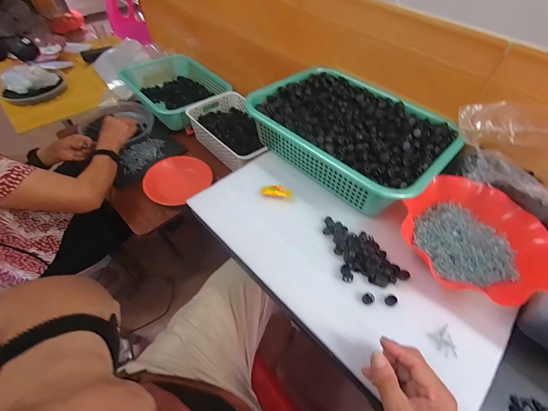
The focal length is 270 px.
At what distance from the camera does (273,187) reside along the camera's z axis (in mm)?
522

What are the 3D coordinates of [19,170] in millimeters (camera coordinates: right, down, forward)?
(-544, -76, 572)

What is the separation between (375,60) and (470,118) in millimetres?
527

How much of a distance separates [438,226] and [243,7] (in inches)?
47.41

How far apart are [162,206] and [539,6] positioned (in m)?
1.250

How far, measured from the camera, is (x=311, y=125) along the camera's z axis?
53.9 cm

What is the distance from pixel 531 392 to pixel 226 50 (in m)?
1.478

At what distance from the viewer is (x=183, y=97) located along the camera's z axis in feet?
3.551

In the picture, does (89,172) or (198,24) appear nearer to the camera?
(89,172)

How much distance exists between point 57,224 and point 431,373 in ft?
3.025

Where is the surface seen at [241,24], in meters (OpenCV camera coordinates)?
(-0.147, -0.820, 1.210)

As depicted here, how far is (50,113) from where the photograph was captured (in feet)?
3.290

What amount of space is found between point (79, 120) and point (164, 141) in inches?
13.68

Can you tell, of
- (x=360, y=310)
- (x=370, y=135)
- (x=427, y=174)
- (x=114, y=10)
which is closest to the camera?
(x=360, y=310)

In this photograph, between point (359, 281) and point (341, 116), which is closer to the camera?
point (359, 281)

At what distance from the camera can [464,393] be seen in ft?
1.103

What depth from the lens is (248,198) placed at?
0.516 m

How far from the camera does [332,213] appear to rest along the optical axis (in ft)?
1.641

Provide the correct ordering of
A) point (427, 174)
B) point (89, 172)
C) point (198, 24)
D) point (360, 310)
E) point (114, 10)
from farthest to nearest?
point (114, 10) → point (198, 24) → point (89, 172) → point (427, 174) → point (360, 310)

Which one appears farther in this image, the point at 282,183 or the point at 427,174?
the point at 282,183

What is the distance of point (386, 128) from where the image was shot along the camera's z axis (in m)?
0.543

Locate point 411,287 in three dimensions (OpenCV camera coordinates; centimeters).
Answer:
(21.6, 12.9, 41.8)

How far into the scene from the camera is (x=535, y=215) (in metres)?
0.455
